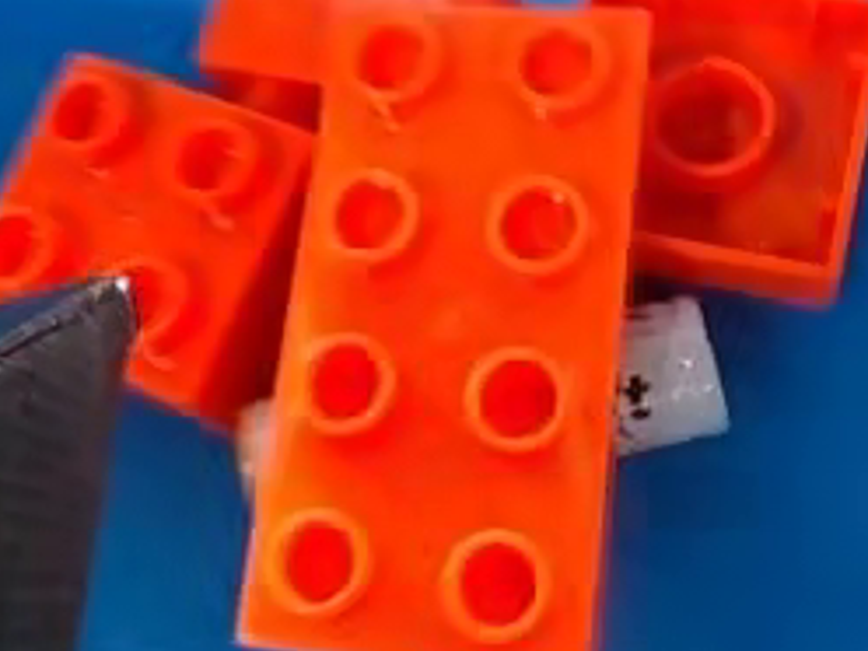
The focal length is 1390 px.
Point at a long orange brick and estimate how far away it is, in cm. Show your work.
Location: (449, 334)
Edges: (283, 319), (617, 353)
Size in the image = √((617 − 283)² + (353 − 319)²) = 336 px
Physical size ≈ 2.9 cm
Depth = focal length × physical size ÷ size in the image = 1390 × 2.9 ÷ 336 = 12.0 cm
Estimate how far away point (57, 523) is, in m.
0.085
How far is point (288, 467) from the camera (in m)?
0.117
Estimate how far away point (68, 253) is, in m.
0.138
